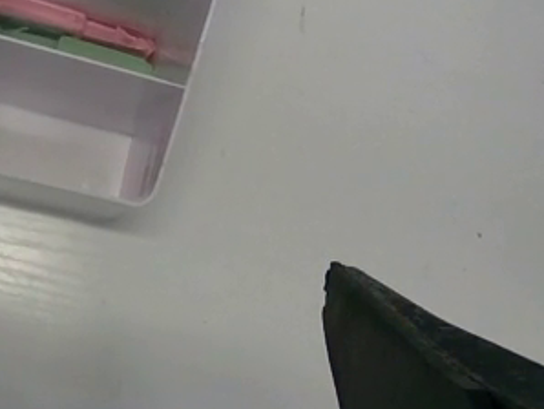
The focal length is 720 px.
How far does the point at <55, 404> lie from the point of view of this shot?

Approximately 13.2 inches.

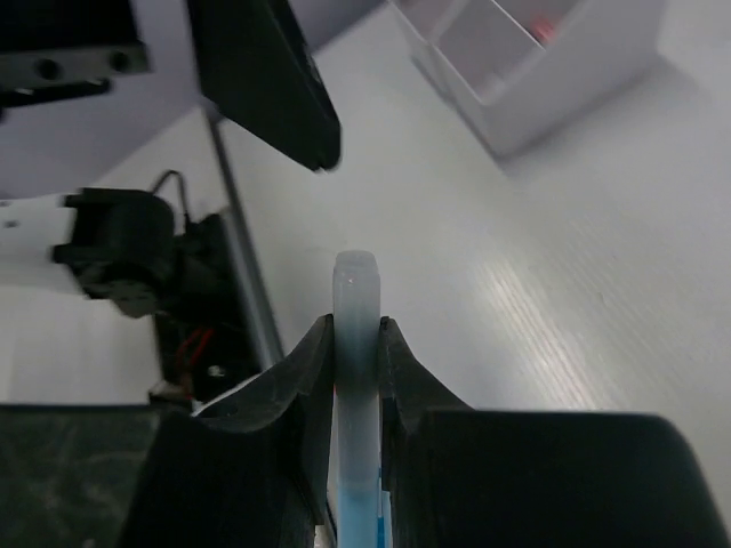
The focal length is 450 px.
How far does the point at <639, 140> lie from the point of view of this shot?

Approximately 13.4 inches.

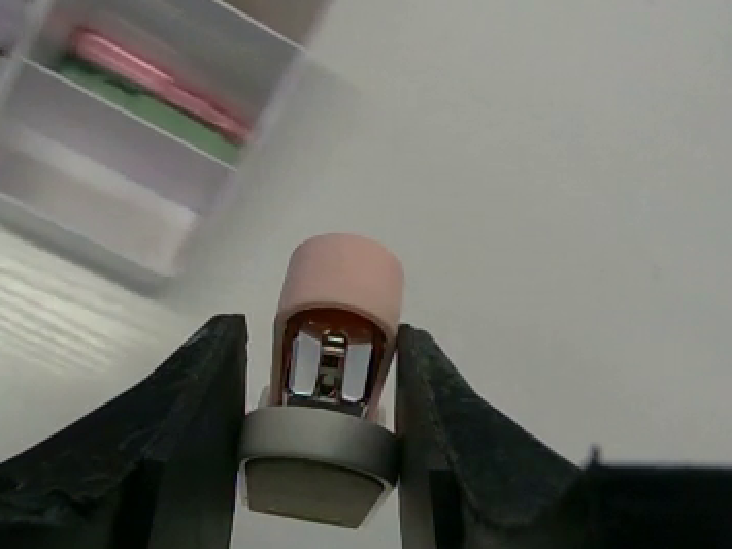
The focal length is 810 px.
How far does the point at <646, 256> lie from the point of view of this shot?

Approximately 19.6 inches.

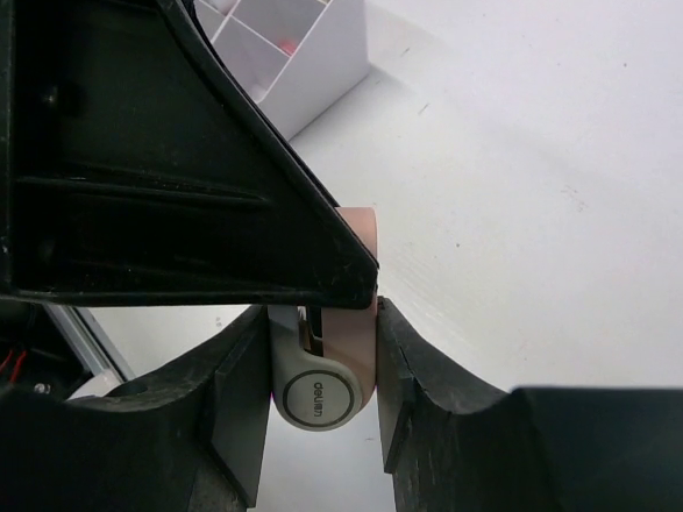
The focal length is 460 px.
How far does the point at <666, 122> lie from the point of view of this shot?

Approximately 16.7 inches.

